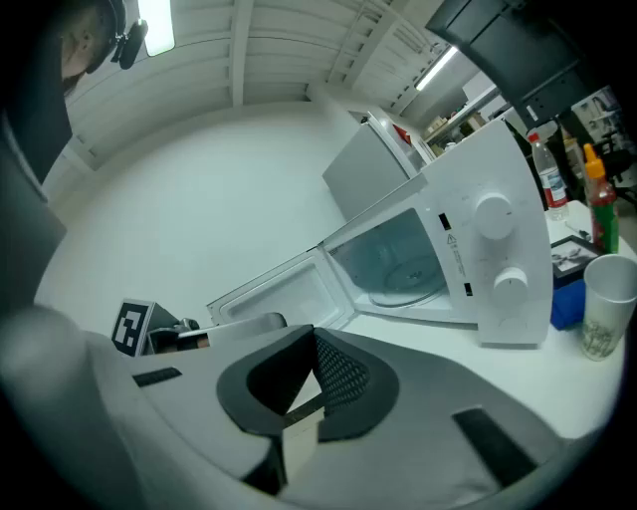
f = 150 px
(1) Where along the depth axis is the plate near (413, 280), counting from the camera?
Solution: ~37.5 cm
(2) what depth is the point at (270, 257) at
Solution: ~89.7 cm
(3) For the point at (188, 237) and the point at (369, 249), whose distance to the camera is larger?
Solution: the point at (188, 237)
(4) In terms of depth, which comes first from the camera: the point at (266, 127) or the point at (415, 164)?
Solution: the point at (415, 164)
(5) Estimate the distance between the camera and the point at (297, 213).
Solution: ~101.6 cm
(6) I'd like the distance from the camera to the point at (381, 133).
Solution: ~63.6 cm
